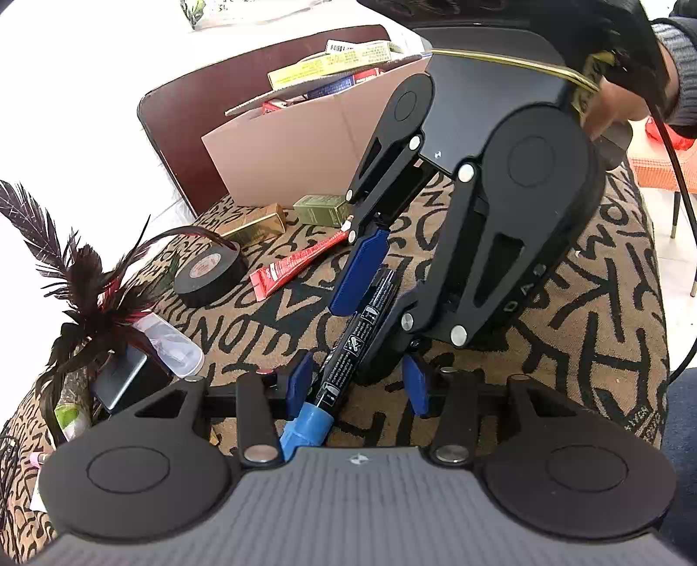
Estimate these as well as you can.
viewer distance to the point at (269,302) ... 9.7 in
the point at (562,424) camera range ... 2.4 in
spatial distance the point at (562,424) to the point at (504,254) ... 2.0 in
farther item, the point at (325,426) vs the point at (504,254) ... the point at (325,426)
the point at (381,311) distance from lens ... 6.3 in
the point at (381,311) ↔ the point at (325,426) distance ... 2.4 in
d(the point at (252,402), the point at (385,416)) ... 3.1 in
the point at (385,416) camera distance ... 5.7 in
